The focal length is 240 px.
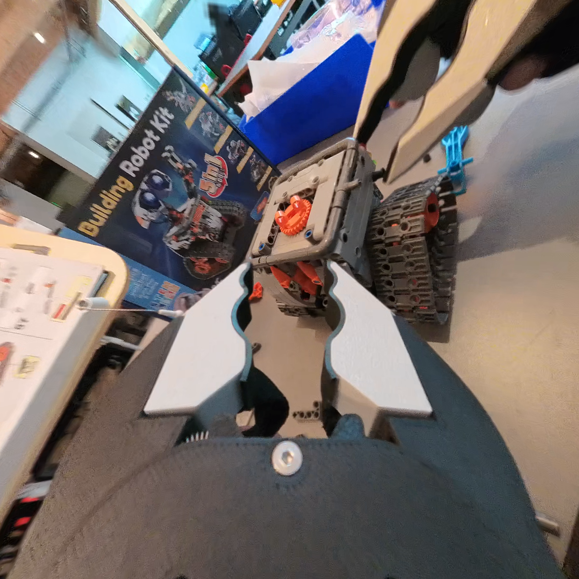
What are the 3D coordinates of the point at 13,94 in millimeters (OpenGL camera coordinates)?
(-5220, 3696, -4598)

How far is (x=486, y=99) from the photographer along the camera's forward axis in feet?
0.436

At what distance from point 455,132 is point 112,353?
8.790ft

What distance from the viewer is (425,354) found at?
77mm

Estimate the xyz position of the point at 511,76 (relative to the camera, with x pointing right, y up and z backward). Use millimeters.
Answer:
(111, 107, -122)

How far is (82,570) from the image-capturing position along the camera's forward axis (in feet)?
0.121

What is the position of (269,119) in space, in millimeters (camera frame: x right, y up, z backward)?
(-35, 300, -429)

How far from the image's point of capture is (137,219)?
34.1cm

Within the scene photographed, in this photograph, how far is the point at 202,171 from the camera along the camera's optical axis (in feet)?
1.212

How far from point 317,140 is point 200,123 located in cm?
20.8

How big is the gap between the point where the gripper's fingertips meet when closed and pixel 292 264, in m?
0.029

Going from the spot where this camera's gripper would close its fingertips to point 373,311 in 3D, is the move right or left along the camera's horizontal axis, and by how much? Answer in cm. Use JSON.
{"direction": "right", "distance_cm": 3.3}

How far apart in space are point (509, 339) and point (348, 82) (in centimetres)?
37.3

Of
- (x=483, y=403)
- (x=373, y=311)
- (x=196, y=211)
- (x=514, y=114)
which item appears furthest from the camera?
(x=196, y=211)

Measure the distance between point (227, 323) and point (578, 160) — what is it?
269 mm

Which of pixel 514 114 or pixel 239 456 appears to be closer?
pixel 239 456

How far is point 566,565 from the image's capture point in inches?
4.23

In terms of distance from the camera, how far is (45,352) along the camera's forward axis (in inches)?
9.04

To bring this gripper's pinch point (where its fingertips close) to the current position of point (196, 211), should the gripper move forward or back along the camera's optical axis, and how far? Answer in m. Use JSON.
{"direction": "forward", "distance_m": 0.226}

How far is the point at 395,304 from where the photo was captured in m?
0.182

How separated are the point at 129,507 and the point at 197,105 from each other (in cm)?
43.9

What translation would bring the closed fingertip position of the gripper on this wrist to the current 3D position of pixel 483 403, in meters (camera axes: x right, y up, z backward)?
(0.122, -0.087, -0.001)

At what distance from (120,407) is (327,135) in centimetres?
48.9

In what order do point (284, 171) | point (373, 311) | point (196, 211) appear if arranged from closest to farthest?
point (373, 311) < point (196, 211) < point (284, 171)

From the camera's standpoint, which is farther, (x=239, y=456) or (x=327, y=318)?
(x=327, y=318)

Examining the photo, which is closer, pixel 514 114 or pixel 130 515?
pixel 130 515

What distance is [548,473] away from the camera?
0.410 ft
